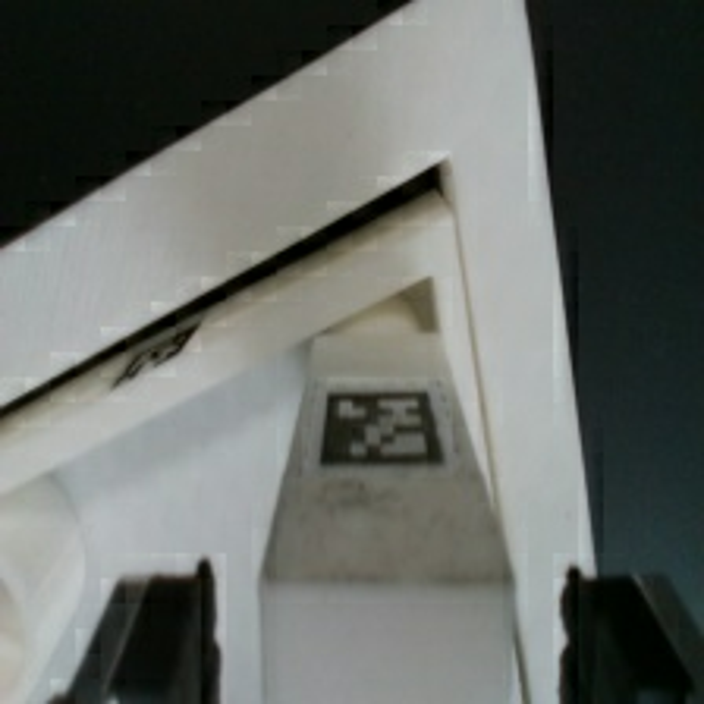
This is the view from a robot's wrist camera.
Q: Find the distance between point [630, 146] and the camera. (Unit: mm)
A: Measured from the camera, point [630, 146] is 135 millimeters away.
Q: How far is point [460, 485] from where the picture was taken (mm)?
A: Along the camera's viewing axis, point [460, 485] is 79 millimeters out.
Q: Camera-to-point [476, 127] range (mm)?
A: From where the picture was taken, point [476, 127] is about 112 millimeters away.
Q: Can you tell how far point [567, 127] is from the camera (mm)?
A: In camera coordinates, point [567, 127] has a depth of 135 millimeters.
Q: What distance separates point [375, 165] from the camera (mm)?
A: Looking through the camera, point [375, 165] is about 114 millimeters away.
